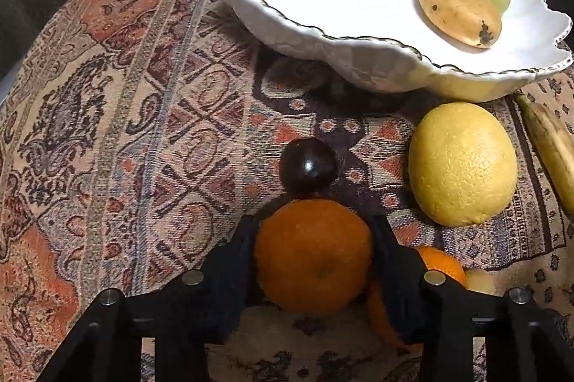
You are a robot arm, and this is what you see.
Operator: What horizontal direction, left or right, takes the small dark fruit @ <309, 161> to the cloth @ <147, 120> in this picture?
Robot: Left.
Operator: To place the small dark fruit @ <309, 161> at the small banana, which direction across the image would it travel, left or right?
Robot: Right.
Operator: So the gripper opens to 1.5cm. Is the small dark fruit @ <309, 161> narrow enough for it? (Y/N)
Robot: N.
